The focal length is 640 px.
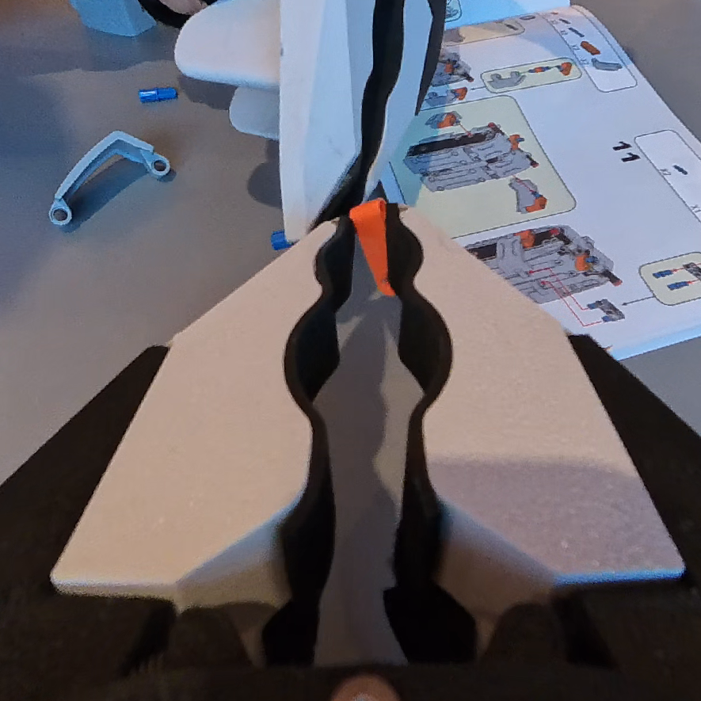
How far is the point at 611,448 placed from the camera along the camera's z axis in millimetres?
79

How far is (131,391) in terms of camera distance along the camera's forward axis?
0.090 metres

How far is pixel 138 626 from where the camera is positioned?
0.213 ft

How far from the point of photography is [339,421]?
188mm

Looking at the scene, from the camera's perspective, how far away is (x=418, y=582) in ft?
0.539

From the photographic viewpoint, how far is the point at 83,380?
0.666ft

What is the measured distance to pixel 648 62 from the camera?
0.266 metres

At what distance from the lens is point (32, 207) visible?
0.808 ft

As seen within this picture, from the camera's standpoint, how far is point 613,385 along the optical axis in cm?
8.7

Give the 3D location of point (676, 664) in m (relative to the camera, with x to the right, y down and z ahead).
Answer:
(0.029, 0.027, 0.060)
